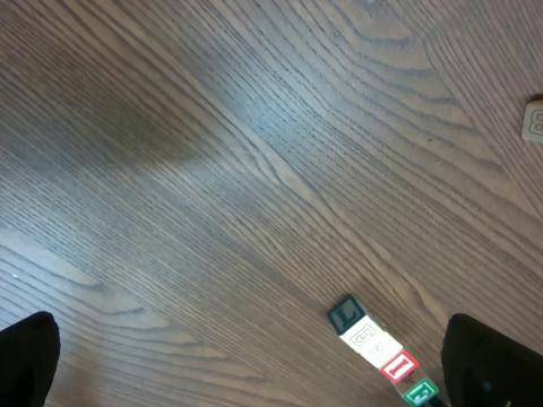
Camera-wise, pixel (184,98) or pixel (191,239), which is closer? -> pixel (184,98)
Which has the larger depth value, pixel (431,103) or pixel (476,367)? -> pixel (431,103)
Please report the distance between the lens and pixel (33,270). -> approximately 10.0 inches
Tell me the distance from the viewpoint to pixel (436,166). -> approximately 12.1 inches
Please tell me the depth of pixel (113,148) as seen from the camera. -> approximately 9.4 inches
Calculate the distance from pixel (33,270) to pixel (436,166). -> approximately 12.6 inches
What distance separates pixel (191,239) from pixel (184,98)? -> approximately 4.1 inches
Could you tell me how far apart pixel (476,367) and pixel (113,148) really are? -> approximately 9.0 inches
